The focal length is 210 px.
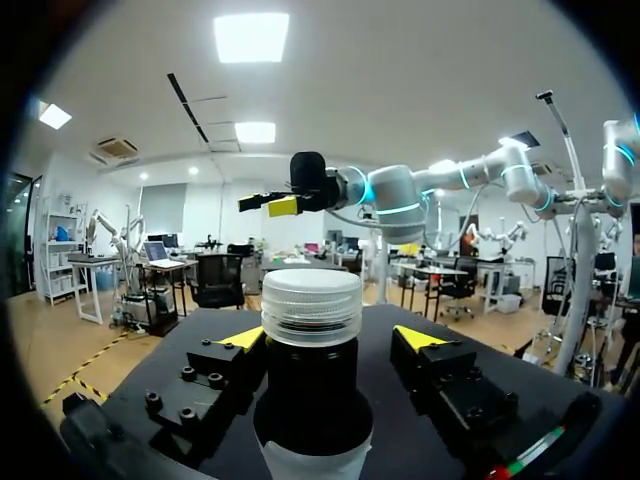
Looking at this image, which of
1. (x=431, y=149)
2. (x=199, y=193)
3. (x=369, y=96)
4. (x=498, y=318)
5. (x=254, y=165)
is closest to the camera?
(x=369, y=96)

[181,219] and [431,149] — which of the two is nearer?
[431,149]

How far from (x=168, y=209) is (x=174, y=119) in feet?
9.246

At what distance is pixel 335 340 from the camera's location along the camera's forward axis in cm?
7.3

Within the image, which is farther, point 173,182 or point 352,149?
point 173,182

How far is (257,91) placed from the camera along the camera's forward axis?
5.390ft

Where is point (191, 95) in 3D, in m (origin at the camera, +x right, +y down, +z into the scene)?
(-1.406, -1.569, 1.431)

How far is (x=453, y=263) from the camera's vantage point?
3315 mm

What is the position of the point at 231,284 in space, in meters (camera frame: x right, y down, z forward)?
(-1.012, 0.400, 2.062)

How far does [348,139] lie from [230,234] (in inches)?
119.43

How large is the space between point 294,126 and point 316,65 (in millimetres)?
1189

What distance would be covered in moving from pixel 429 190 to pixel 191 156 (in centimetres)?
372.0

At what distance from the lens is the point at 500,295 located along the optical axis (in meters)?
2.725

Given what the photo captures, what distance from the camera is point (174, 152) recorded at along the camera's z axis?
8.661 feet

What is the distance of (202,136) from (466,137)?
3.794m

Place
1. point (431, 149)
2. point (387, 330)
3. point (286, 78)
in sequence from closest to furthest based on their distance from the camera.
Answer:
point (387, 330) < point (286, 78) < point (431, 149)

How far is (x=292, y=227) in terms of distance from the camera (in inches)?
177.77

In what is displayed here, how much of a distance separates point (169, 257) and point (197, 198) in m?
2.601

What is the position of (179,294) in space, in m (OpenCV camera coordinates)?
(-2.382, 0.772, 2.760)

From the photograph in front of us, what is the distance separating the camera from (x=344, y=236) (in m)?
4.851

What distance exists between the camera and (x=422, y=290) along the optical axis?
12.369 feet

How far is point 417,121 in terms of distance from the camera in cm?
216.8

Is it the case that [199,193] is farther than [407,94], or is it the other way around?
[199,193]
